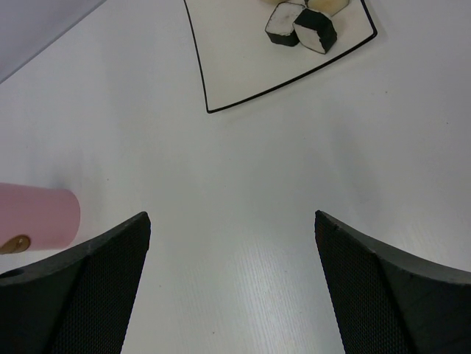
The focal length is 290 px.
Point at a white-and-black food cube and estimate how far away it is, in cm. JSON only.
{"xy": [314, 29], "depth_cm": 29.9}
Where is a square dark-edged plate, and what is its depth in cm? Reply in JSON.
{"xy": [243, 66], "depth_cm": 38.6}
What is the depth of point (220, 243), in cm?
36.5
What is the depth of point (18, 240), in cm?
40.9
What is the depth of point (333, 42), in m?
0.324
